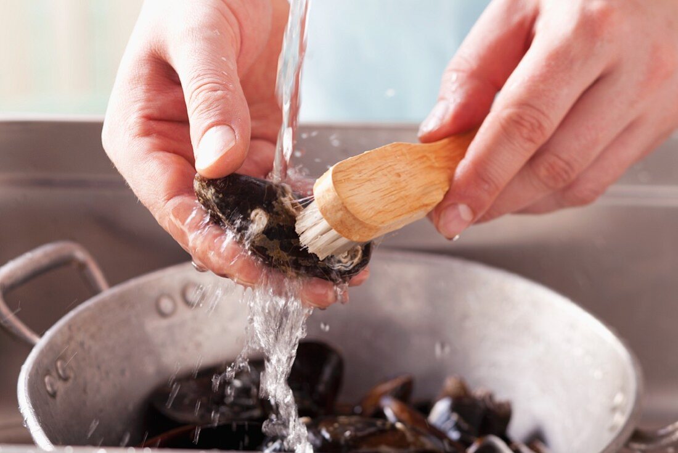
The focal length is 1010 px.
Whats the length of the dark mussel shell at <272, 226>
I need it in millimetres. Around 57 mm, longest side.
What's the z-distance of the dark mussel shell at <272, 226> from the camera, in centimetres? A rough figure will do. Depth: 31 cm.
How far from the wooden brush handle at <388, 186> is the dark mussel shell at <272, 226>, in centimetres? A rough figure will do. approx 4 cm
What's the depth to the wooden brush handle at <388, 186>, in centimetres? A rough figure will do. It's roughly 32 cm from the lens.
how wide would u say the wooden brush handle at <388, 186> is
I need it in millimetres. Approximately 26 mm.
